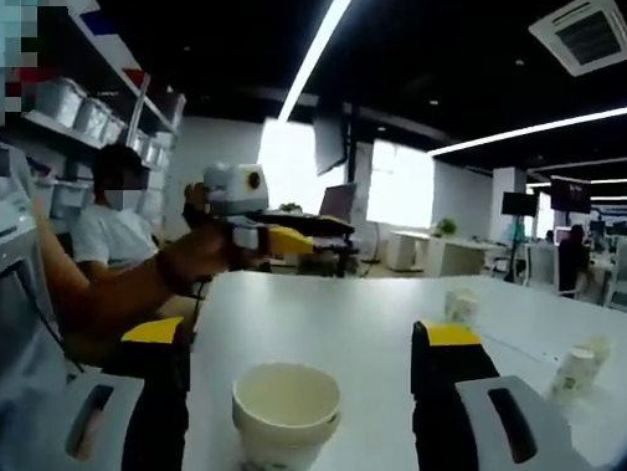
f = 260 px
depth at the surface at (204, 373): 0.29 meters
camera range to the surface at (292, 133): 4.93 meters
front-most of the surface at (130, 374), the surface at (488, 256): The surface at (130, 374)
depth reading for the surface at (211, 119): 4.54 meters
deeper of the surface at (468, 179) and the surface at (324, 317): The surface at (468, 179)
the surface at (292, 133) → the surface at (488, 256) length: 4.50 meters
